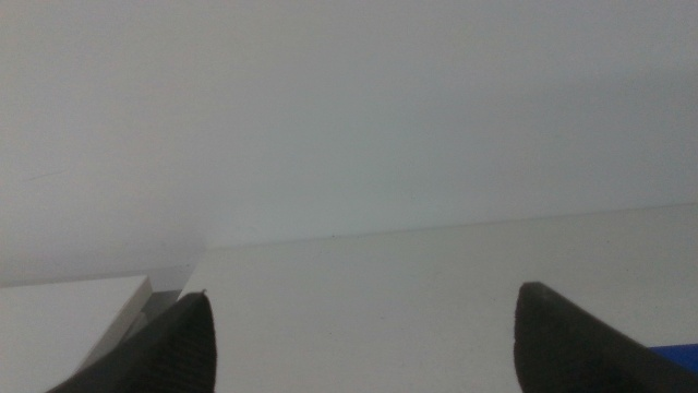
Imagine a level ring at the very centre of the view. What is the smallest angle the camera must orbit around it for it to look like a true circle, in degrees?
approx. 70°
